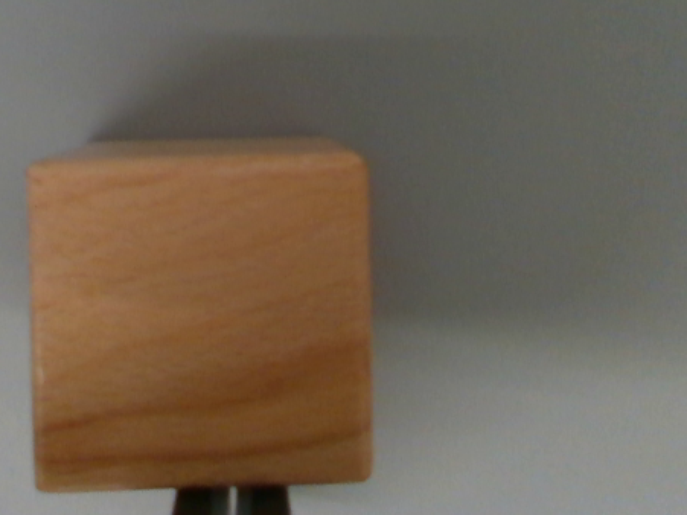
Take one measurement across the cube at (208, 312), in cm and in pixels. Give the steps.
Real size ~ 4.1 cm
Endpoints: (32, 317), (369, 309)
Size in pixels = sqrt((369 - 32)**2 + (317 - 309)**2) = 337 px
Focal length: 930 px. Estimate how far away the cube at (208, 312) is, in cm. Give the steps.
Distance = focal length * real size / size in pixels = 930 * 4.1 / 337 = 11.3 cm
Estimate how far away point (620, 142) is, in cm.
15.6
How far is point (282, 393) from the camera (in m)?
0.115
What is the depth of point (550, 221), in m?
0.157
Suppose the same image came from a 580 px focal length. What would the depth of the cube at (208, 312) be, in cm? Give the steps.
Distance = focal length * real size / size in pixels = 580 * 4.1 / 337 = 7.1 cm
